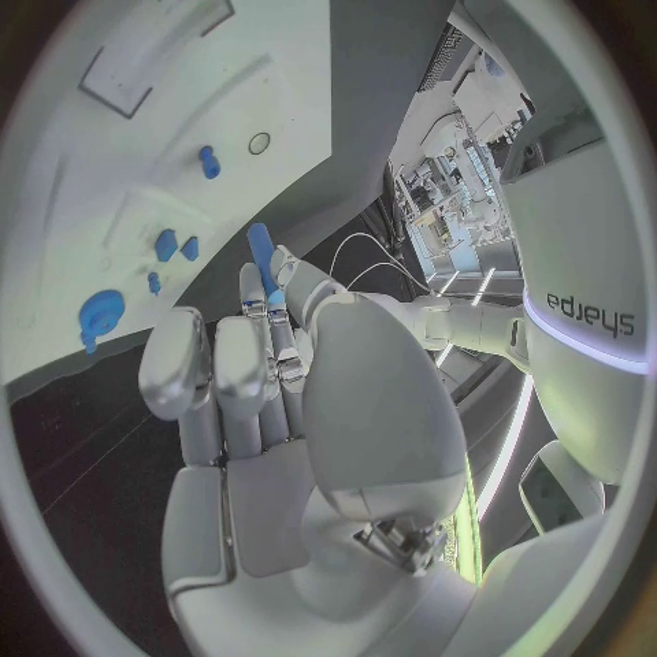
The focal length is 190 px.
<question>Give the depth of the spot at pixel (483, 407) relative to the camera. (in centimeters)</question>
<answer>About 219.6 cm.</answer>
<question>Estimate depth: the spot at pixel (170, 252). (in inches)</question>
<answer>5.6 in or so.</answer>
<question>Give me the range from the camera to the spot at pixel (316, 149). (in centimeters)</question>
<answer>Its depth is about 19.6 cm.</answer>
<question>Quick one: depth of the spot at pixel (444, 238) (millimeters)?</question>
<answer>Looks like 2698 mm.</answer>
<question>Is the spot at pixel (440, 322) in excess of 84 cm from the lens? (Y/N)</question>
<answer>N.</answer>
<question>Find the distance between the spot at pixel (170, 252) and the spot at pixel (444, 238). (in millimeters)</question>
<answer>Approximately 3652 mm.</answer>
